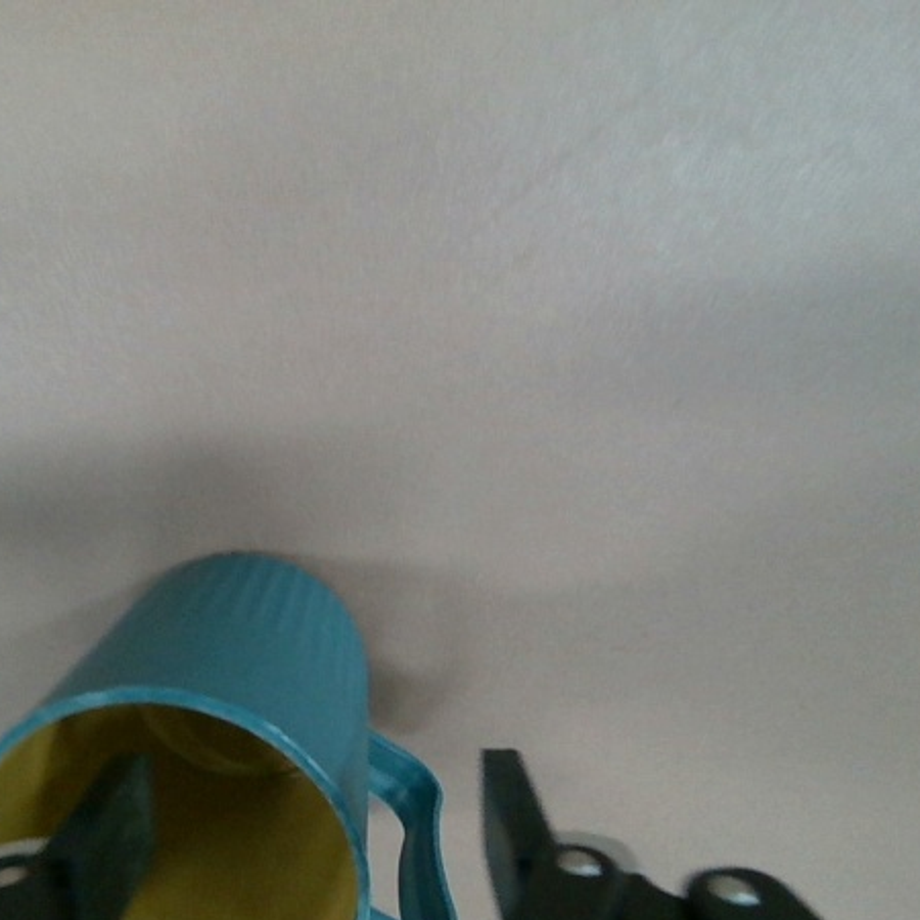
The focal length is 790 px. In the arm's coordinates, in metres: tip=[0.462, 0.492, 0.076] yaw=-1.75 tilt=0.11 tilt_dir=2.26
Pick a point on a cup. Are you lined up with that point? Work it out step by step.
Cup: at (227, 675)
Going straight down, the gripper lands at: (345, 647)
Offset right in the image: about -0.015 m
Offset up in the image: about 0.028 m, ignoring height (the point only appears below the landing spot because of the viewpoint)
Image right, in the arm's axes = (cos(yaw), sin(yaw)) = (cos(-1.75), sin(-1.75)) = (-0.178, -0.984)
Image up, in the arm's axes = (-sin(yaw), cos(yaw)) = (0.984, -0.178)
Move = offset right * image right + offset up * image up = -0.015 * (-0.178, -0.984) + 0.028 * (0.984, -0.178) = (0.030, 0.010) m
Goal = tip + move = (0.462, 0.492) + (0.030, 0.010) = (0.492, 0.502) m
Distance to move = sqrt(0.030^2 + 0.010^2) = 0.032 m
Lined up (within 0.02 m)? 0.032 >= 0.02, so no
